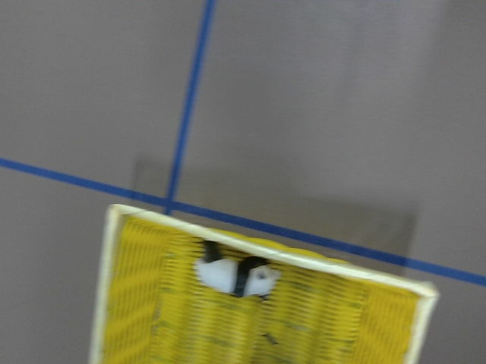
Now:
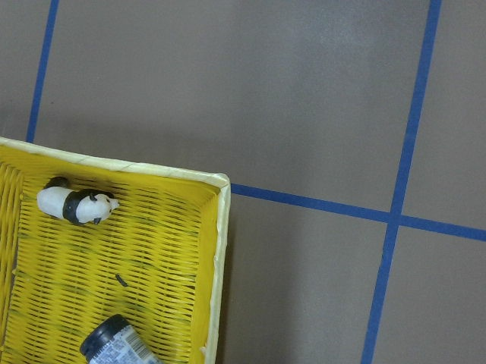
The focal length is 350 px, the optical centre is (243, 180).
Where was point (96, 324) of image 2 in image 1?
out of view
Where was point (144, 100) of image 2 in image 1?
[301, 165]
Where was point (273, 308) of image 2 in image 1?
out of view
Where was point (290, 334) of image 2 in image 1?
out of view
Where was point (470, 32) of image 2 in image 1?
out of view
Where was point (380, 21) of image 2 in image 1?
out of view
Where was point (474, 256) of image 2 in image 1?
out of view
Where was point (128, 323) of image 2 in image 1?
out of view
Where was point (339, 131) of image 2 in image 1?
out of view
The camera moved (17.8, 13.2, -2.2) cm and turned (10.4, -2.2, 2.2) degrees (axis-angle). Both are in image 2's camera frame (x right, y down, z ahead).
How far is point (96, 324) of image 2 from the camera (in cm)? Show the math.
Match in image 1: out of view, so can't triangulate
Depth by eye ~ 36.7 cm
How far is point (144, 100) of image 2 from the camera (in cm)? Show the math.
Match in image 1: (301, 165)
Lens distortion: small
Corrected for the turn = (301, 165) rotated by (-10.4, 2.2, -2.2) degrees = (316, 226)
Shift in x = 316 - 144 = 172 px
Pixels from centre = 316 - 243 = 73 px
Depth = (focal length * move right - pixels from centre * move ahead) / shift = (350 * 17.8 - 73 * (-2.2)) / 172 = (6230 - (-160.6)) / 172 = 6390.6 / 172 = 37.2 cm
